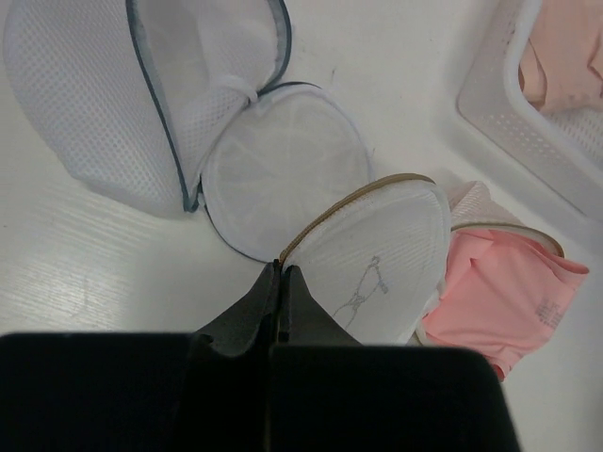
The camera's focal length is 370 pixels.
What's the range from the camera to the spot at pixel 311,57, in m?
About 0.350 metres

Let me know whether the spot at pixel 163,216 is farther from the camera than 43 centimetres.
No

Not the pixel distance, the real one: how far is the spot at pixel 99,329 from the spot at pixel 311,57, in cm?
About 30.4 centimetres

